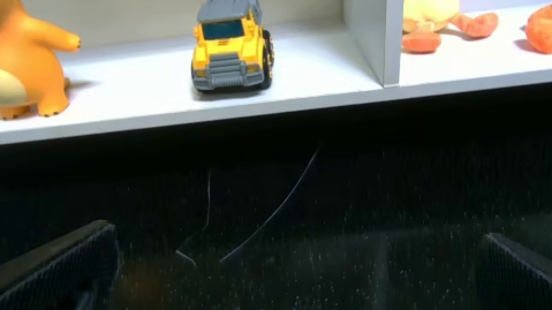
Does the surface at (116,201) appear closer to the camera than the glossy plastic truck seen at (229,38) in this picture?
no
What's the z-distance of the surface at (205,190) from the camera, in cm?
about 36.0 cm
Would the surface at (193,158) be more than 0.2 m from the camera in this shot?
yes
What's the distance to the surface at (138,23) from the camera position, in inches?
about 17.8 in
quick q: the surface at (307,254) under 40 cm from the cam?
yes
